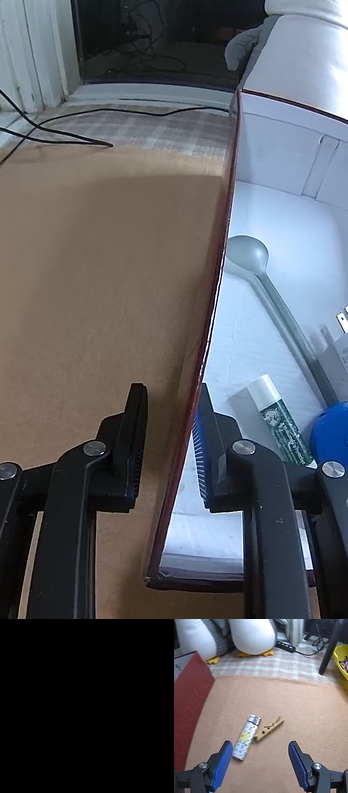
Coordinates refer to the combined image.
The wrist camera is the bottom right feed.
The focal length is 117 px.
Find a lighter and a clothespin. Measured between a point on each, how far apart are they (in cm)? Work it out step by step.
Lighter: pixel (246, 736), depth ~ 19.5 cm
Clothespin: pixel (268, 728), depth ~ 19.6 cm
Gap in the image plane ~ 3.9 cm
Depth gap = 19.6 - 19.5 = 0.1 cm
Total distance = sqrt(gap in the image plane**2 + depth gap**2) = sqrt(3.9**2 + 0.1**2) = 3.9 cm
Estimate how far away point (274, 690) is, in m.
0.242
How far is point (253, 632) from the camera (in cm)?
23.1
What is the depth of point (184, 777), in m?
0.061
